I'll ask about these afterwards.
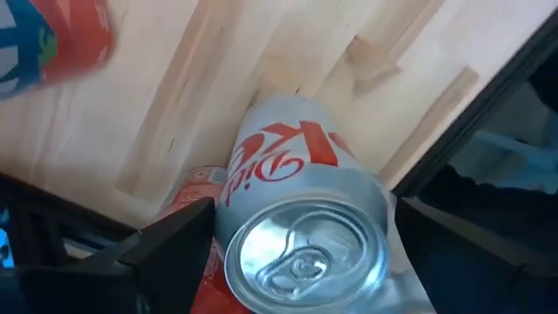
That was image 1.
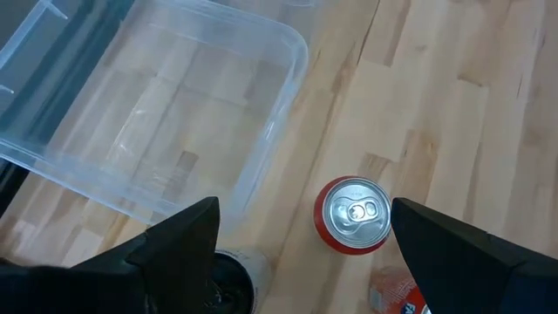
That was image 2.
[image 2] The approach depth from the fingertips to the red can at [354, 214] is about 3.8 inches.
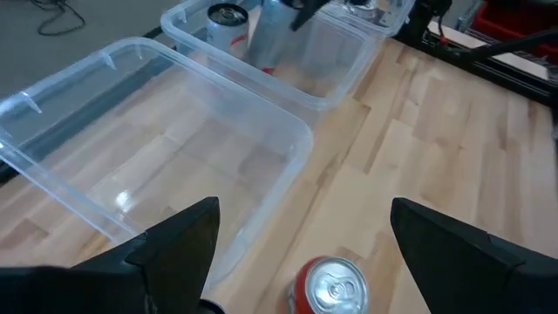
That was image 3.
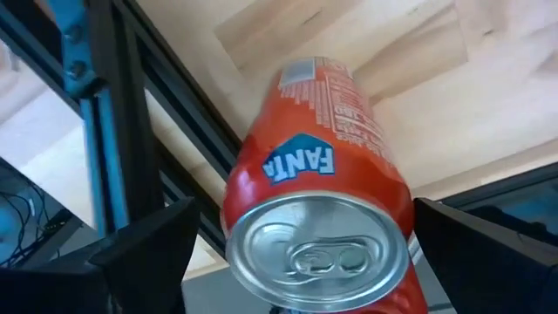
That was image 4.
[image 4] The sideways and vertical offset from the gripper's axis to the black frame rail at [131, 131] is 3.0 inches left and 1.0 inches up.
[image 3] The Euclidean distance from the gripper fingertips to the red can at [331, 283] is 6.1 inches.
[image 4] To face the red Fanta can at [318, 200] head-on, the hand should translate 0.0 inches right and 0.7 inches up.
